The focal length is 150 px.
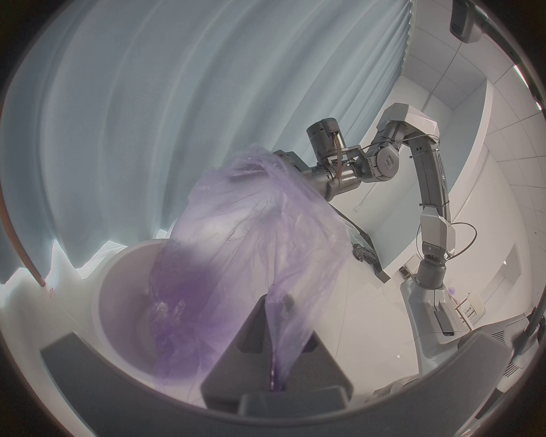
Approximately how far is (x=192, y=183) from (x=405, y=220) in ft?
6.42

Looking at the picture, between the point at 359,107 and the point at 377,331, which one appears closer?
the point at 377,331

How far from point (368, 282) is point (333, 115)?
4.031ft

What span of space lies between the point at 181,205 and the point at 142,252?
0.24m

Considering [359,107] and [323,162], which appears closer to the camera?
[323,162]

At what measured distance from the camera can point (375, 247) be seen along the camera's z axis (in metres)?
1.60

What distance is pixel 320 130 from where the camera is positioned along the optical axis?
20.7 centimetres

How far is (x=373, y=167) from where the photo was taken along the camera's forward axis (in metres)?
0.20

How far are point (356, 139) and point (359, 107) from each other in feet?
2.13

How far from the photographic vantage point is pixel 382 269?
115.7cm

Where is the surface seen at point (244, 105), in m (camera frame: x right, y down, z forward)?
(-0.067, -0.272, 0.298)

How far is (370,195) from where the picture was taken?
192.0 cm

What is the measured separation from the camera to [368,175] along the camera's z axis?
0.21 m

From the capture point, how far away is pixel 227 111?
29.3 cm

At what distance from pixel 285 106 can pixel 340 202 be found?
201.7cm

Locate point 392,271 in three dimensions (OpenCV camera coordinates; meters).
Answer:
(1.116, 0.493, 1.096)

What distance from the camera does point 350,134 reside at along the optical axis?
45.83 inches

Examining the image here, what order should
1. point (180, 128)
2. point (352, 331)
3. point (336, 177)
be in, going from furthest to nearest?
point (352, 331) > point (180, 128) > point (336, 177)

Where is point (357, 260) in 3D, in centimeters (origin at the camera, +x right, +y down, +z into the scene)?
(78.8, 38.9, 122.4)

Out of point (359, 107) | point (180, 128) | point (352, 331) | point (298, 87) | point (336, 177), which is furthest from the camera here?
point (359, 107)

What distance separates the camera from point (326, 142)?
0.21 meters

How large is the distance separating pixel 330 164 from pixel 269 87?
1.236 feet

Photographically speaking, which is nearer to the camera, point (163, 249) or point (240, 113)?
point (163, 249)
